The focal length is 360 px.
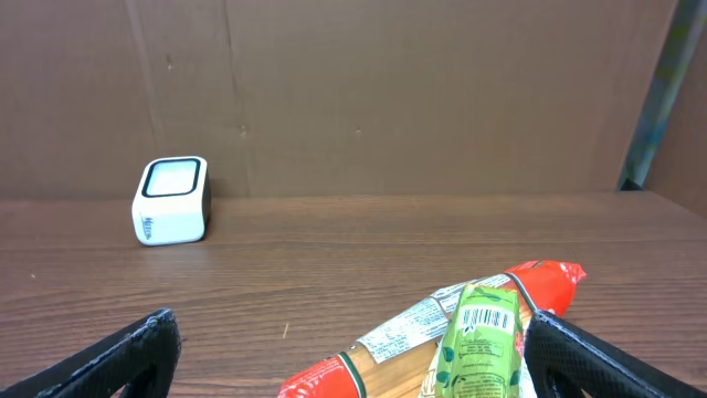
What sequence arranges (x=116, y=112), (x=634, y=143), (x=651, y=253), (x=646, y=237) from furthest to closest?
(x=634, y=143)
(x=116, y=112)
(x=646, y=237)
(x=651, y=253)

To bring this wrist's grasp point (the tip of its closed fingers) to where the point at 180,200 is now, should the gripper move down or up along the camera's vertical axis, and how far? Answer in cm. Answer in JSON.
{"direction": "up", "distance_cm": 3.1}

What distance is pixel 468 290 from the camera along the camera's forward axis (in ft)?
0.879

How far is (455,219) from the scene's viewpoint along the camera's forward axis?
557 mm

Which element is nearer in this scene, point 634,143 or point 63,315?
point 63,315

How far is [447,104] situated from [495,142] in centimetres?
10.9

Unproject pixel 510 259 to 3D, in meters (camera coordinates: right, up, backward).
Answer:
(0.206, -0.079, -0.457)

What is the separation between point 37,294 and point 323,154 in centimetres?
42.0

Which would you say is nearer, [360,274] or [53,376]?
[53,376]

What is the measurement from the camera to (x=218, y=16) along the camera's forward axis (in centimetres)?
53.2

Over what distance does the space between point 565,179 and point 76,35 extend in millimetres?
840

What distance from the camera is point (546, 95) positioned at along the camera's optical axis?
1.923ft

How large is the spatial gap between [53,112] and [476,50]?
693mm

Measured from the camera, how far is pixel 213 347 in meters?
0.330

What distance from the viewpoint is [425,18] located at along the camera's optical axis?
537 mm

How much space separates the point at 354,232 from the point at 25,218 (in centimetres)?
53.1

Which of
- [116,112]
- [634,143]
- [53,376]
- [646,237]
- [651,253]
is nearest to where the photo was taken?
[53,376]

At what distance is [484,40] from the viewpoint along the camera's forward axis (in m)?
0.550

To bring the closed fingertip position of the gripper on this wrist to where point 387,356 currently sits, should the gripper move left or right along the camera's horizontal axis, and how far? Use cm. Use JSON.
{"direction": "right", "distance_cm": 2.6}

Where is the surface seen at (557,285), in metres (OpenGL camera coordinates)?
(0.189, -0.081, -0.325)

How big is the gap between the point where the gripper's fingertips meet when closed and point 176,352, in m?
0.047

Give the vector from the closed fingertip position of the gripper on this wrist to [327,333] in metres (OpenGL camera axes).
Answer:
(-0.022, -0.097, -0.252)

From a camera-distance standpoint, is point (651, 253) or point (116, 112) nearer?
point (651, 253)

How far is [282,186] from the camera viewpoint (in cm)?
64.3

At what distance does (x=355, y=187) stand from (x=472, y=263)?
264 millimetres

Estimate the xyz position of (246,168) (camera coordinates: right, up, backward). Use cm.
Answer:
(-18.1, 5.1, -62.9)

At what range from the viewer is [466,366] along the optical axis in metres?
0.214
